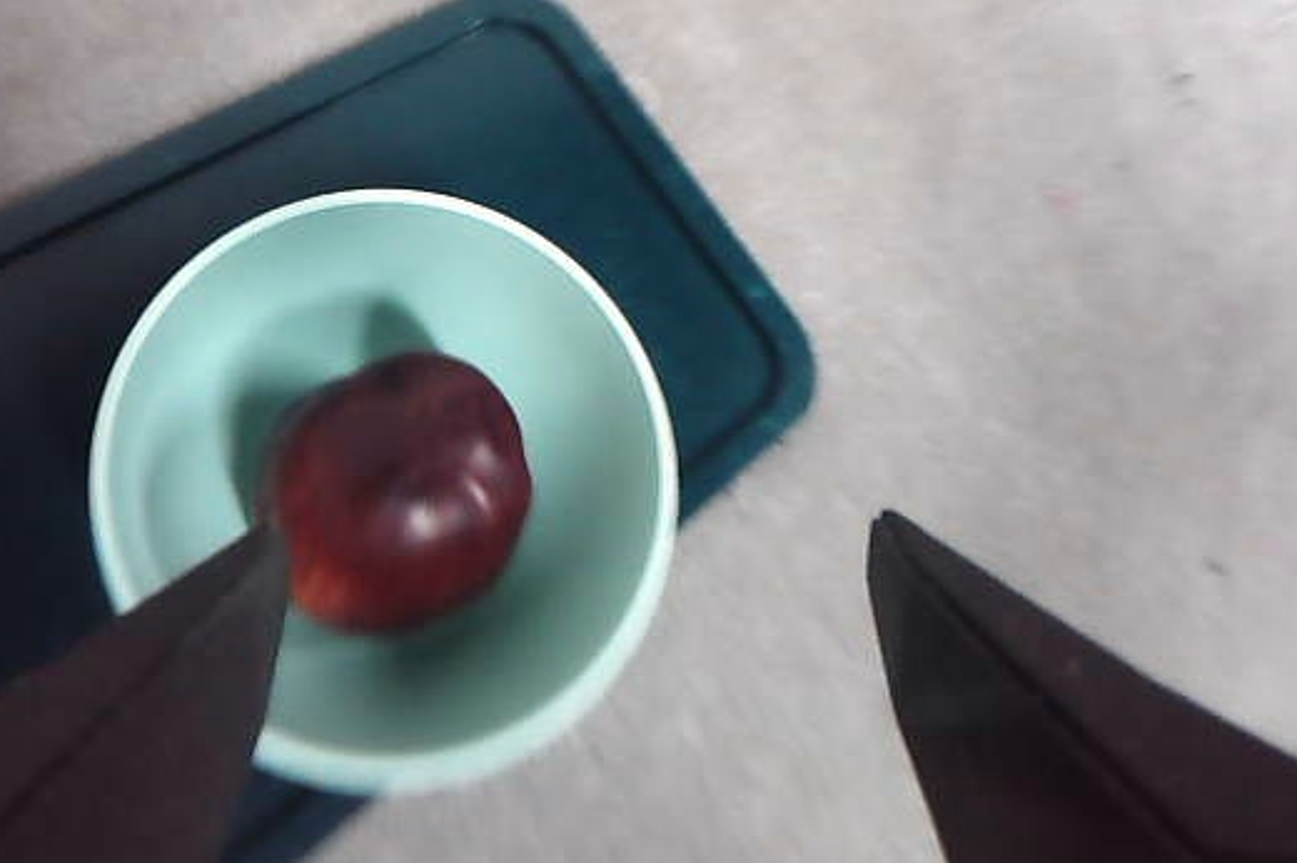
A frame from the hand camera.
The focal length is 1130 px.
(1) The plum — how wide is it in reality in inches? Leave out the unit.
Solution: 2.1
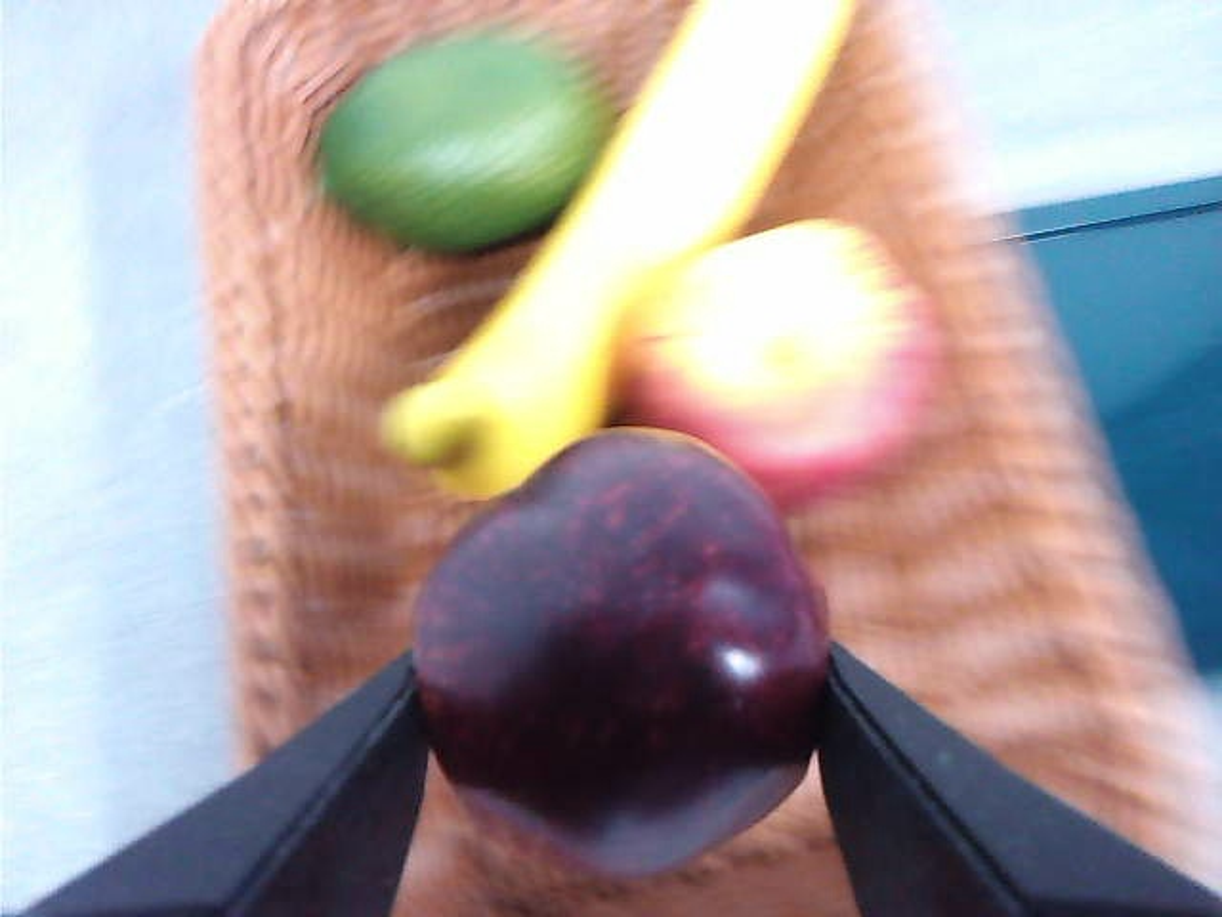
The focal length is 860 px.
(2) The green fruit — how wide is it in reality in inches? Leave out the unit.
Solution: 2.5
